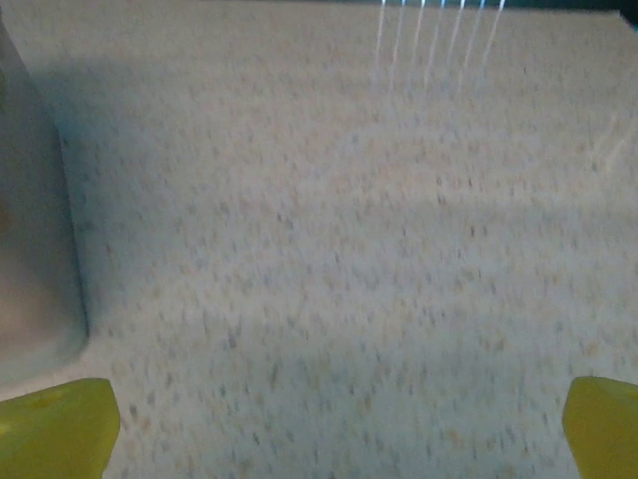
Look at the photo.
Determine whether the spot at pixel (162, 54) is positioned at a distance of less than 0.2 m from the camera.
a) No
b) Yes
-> a
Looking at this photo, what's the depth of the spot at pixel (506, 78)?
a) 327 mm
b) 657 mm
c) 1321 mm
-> a
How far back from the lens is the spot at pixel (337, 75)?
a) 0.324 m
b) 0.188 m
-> a
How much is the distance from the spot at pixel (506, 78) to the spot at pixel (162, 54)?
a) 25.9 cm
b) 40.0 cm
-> a
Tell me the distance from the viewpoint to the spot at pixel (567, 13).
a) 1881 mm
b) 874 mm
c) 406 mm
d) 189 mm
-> c
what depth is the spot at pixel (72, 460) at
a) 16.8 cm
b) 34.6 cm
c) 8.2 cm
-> c
